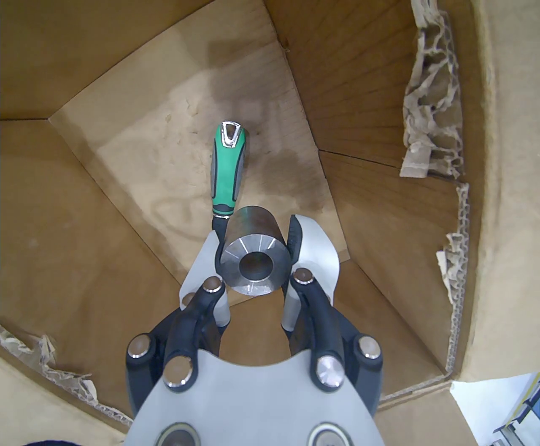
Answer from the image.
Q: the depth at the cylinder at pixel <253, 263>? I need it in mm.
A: 104 mm.
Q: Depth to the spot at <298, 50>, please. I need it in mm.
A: 142 mm.
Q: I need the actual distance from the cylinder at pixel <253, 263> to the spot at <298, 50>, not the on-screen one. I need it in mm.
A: 156 mm.
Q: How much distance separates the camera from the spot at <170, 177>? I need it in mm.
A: 211 mm.
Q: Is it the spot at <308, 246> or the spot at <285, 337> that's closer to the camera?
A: The spot at <308, 246>.
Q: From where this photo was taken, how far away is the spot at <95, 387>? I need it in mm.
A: 129 mm.
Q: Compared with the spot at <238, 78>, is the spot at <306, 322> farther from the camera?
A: Nope.
